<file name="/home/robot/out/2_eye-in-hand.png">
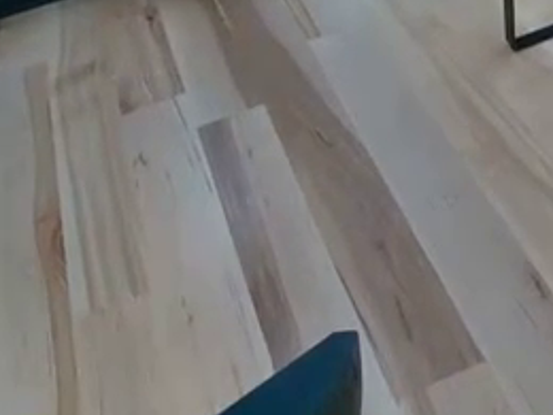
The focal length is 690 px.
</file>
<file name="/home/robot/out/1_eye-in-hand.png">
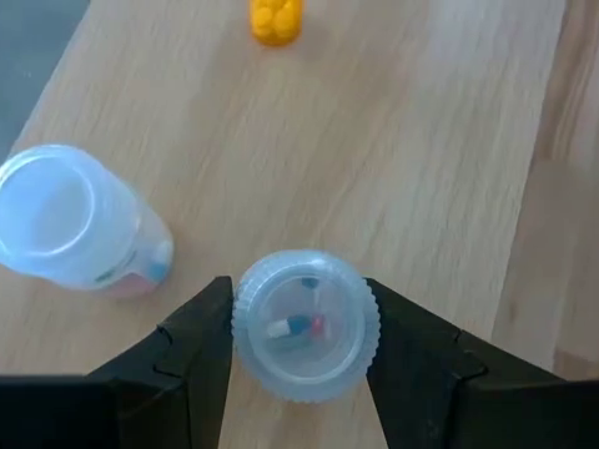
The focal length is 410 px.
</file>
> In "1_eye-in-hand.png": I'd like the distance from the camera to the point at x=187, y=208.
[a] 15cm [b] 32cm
a
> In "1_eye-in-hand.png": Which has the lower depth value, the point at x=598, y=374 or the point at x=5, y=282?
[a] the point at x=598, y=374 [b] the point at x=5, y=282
b
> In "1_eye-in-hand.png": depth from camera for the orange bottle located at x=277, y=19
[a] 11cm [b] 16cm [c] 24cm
b
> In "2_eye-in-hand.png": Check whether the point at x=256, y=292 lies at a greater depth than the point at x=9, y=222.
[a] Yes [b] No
b
